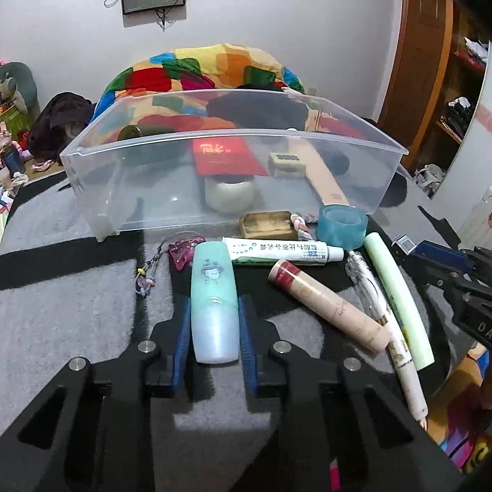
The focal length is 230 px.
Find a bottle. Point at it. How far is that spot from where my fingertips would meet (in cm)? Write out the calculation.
Where the fingertips would meet: at (215, 304), depth ~ 13.1 cm
Bottle: at (215, 303), depth ~ 11.2 cm
Ahead = object depth - fingertip depth = 11.2 - 13.1 = -1.9 cm
Right of the fingertips ~ 0.0 cm
Down from the fingertips ~ -0.6 cm
Straight-line distance = sqrt(ahead**2 + right**2 + down**2) = sqrt((-1.9)**2 + 0.0**2 + (-0.6)**2) = 2.0 cm
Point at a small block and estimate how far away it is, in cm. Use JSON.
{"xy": [286, 165], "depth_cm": 14.1}
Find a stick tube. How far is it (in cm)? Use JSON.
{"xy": [329, 305], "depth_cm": 11.2}
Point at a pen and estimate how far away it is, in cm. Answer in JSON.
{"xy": [393, 337], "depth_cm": 9.7}
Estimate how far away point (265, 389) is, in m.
0.06
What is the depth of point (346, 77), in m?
1.46
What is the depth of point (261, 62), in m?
0.70
